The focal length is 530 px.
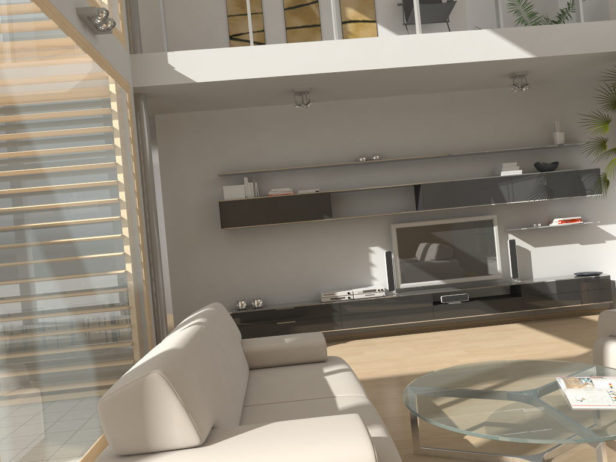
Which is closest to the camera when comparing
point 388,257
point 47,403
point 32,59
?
point 47,403

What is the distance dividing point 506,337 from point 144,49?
4.95m

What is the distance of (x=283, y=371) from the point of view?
10.4ft

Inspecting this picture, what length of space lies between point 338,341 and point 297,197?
1658 millimetres

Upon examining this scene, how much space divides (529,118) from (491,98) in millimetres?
500

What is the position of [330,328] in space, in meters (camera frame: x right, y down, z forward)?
(0.24, 1.05, 5.75)

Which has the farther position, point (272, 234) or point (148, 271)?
point (272, 234)

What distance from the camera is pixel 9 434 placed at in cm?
222

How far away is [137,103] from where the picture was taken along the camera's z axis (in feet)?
16.6

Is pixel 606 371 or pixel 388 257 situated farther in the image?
pixel 388 257

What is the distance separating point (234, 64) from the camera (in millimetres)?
4917

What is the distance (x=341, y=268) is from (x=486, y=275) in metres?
1.66

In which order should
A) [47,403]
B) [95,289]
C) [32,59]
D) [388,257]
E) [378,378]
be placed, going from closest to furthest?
[47,403], [32,59], [95,289], [378,378], [388,257]

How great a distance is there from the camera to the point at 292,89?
5451 mm

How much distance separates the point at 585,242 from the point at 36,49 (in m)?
5.89

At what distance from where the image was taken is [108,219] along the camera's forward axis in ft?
12.5

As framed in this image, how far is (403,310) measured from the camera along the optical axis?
5803mm

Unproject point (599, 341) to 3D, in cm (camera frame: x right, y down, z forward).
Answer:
(180, 68, 330)

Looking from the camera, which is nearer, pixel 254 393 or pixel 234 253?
pixel 254 393

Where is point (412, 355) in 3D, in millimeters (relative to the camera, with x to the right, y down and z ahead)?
(983, 1163, 4996)

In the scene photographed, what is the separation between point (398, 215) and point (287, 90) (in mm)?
1887

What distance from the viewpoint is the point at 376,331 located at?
239 inches

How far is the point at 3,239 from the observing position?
232 centimetres
